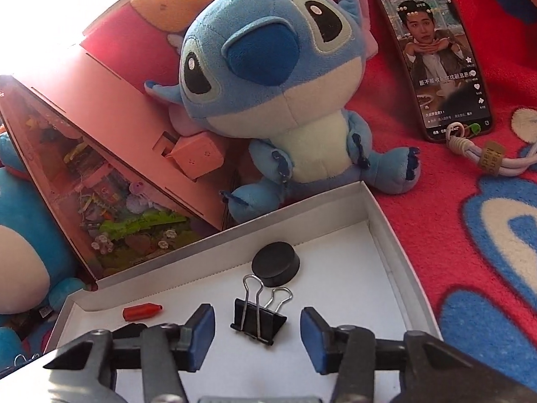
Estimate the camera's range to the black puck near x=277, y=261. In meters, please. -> Approximately 0.216 m
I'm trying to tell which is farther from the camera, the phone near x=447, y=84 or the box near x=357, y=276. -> The phone
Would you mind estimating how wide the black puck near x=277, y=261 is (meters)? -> Approximately 0.031 m
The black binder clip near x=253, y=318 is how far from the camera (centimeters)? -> Approximately 19.0 cm
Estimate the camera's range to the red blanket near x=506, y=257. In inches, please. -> Approximately 5.7 in
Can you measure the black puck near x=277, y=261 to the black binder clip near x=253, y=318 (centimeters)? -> Approximately 4.5 cm
